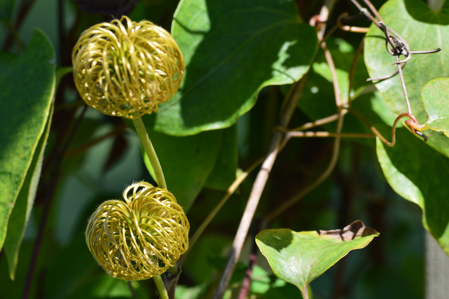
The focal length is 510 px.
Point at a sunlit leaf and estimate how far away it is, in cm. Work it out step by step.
Pixel: (310, 250)
Edge pixels: (267, 258), (378, 234)
Apparent size = √((378 - 267)² + (258 - 234)²) = 114 px
Physical size ≈ 4.3 cm
Distance = focal length · physical size / apparent size = 510 · 4.3 / 114 = 19.2 cm
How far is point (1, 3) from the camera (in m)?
0.286
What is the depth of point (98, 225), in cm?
16.9
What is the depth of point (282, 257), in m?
0.192
